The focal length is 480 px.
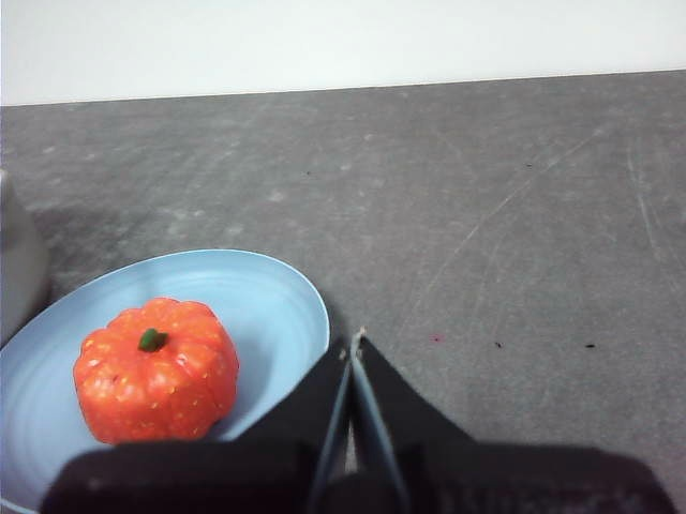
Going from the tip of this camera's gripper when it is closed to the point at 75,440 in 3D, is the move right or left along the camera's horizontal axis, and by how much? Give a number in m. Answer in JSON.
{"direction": "left", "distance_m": 0.151}

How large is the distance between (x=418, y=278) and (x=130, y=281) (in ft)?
0.69

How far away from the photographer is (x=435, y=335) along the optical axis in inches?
12.14

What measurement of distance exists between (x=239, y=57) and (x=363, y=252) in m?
0.49

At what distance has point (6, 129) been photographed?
2.388 ft

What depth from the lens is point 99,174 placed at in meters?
0.56

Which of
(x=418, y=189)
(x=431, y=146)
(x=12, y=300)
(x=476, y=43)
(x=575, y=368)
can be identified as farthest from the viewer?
(x=476, y=43)

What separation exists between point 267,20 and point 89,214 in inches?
15.62

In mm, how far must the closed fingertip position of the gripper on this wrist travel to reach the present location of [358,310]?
202

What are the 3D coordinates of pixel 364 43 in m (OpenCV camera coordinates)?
(0.019, -0.309, 0.705)

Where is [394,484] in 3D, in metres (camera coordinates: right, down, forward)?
(0.007, 0.035, 0.075)

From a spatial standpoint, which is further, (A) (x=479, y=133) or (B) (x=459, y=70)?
(B) (x=459, y=70)

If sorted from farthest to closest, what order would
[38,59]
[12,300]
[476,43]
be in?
1. [38,59]
2. [476,43]
3. [12,300]

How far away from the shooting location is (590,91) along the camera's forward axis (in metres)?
0.63

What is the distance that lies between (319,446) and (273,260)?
0.901ft

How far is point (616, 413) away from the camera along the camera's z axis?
0.25 meters

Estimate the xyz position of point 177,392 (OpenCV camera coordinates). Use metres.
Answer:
(-0.082, 0.065, 0.228)

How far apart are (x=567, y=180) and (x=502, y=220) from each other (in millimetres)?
94

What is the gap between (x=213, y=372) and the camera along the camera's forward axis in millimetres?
243

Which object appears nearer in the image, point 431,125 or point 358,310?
point 358,310

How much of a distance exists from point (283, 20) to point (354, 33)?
0.10m

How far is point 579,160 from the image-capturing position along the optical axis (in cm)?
48.3

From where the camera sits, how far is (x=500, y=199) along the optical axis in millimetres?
435

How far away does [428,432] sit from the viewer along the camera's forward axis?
0.08 m

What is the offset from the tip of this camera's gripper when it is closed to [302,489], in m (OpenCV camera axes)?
(-0.006, 0.005, -0.071)

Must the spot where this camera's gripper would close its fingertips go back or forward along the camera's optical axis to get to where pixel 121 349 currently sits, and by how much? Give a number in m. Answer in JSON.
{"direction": "forward", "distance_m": 0.108}

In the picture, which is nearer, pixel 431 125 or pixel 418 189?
pixel 418 189
